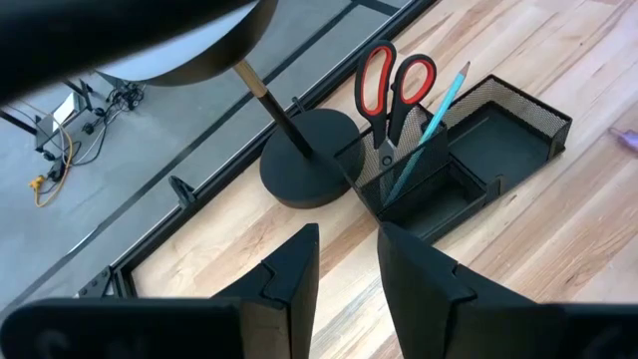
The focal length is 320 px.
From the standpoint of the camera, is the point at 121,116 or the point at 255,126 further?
the point at 121,116

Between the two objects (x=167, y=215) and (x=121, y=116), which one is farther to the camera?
(x=121, y=116)

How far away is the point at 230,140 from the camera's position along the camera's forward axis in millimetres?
1980

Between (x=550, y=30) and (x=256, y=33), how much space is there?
0.406 meters

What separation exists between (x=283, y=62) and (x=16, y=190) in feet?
8.194

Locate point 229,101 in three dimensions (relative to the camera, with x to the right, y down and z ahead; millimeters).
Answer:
(-623, -556, 2192)

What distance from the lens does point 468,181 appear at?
34.2cm

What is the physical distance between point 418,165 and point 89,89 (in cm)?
358.0

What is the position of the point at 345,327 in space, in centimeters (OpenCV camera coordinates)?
(2.6, 15.5, 34.4)

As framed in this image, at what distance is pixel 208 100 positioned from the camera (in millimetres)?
2288

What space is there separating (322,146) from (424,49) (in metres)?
0.228

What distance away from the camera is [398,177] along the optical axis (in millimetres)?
322

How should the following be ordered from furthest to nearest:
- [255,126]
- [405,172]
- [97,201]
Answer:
[97,201] > [255,126] > [405,172]

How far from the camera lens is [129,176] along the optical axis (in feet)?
7.216

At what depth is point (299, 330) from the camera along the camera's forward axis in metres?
0.070

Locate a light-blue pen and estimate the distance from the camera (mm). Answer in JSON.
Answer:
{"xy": [429, 131], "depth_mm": 306}

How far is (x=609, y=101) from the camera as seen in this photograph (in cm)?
35.3

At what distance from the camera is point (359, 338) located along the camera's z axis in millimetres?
334
